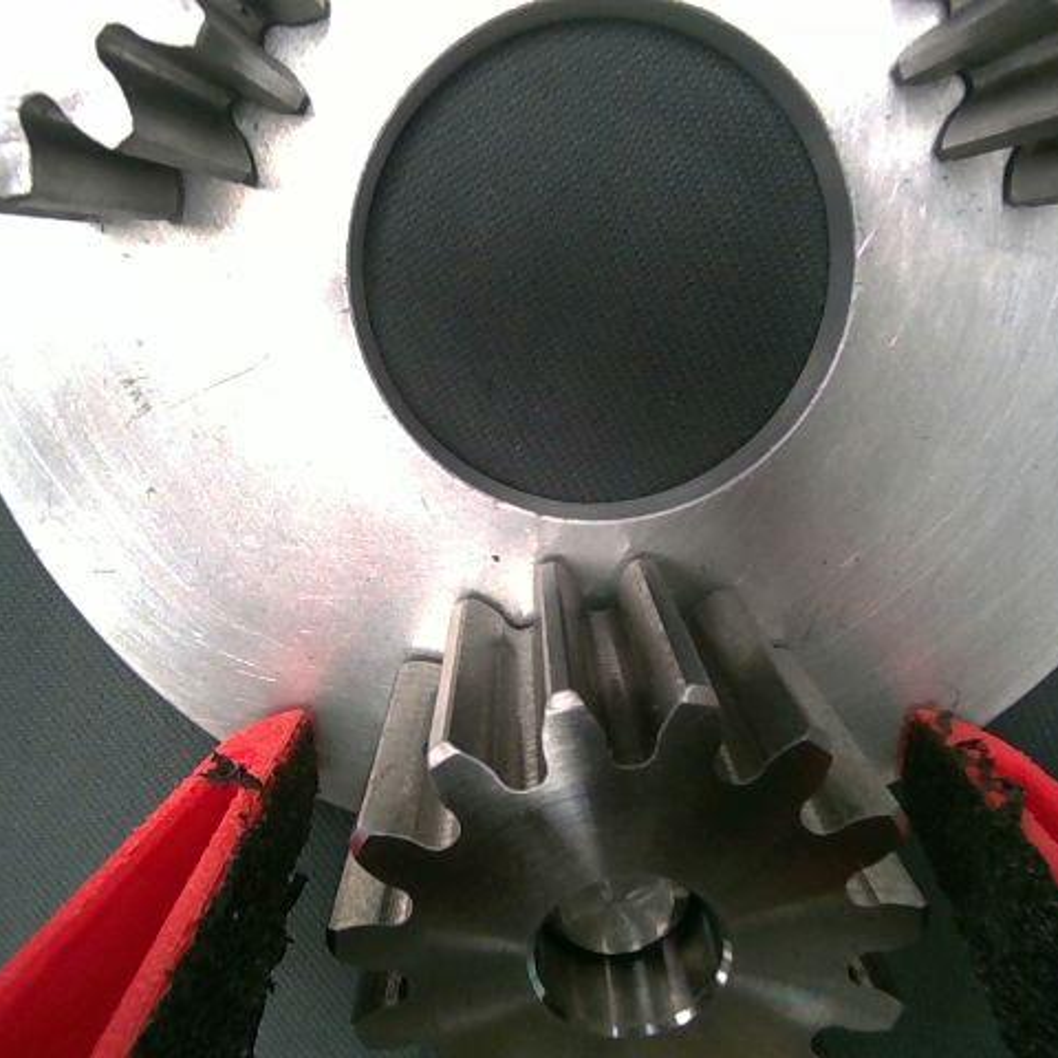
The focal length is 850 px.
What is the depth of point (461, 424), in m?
0.094
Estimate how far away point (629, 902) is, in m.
0.084
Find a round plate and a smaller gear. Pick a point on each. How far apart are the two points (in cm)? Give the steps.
Round plate: pixel (1008, 428), depth: about 8.9 cm
Smaller gear: pixel (622, 847), depth: about 7.4 cm
Difference in the image plane: about 5.7 cm
Depth difference = 8.9 - 7.4 = 1.5 cm
Straight-line distance = sqrt(difference in the image plane^2 + depth difference^2) = sqrt(5.7^2 + 1.5^2) = 5.9 cm
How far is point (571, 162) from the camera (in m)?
0.087
